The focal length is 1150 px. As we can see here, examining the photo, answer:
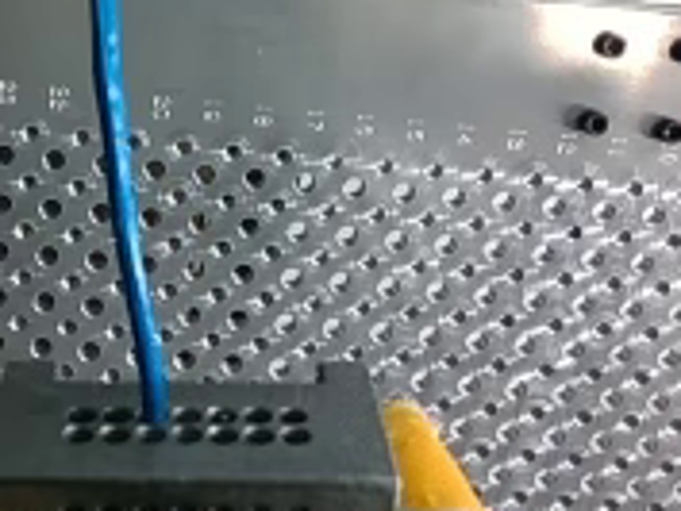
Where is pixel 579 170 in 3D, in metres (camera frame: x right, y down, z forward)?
(0.093, -0.033, 0.476)

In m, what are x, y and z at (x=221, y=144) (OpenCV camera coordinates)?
(-0.046, -0.044, 0.452)

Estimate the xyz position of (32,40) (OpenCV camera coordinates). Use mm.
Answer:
(-116, -82, 429)

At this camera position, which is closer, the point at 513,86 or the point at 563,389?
the point at 513,86

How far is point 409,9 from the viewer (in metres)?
0.45

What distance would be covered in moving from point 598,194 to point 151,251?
17.9 centimetres

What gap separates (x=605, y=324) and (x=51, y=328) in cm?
22.9

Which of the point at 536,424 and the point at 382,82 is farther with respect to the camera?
the point at 536,424

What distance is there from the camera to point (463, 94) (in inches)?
18.10

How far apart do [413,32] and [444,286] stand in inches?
4.13

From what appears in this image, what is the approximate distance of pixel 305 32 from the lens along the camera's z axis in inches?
17.43

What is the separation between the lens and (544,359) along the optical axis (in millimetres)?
500

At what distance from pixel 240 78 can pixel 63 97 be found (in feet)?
0.23

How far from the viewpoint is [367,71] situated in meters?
0.45

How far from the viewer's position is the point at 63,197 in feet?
1.47

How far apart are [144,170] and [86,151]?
24 millimetres

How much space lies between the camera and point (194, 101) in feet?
1.46

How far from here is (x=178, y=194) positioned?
0.46m

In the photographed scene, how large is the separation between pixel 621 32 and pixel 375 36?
93mm

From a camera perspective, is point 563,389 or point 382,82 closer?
point 382,82

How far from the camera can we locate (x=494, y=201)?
47.6cm
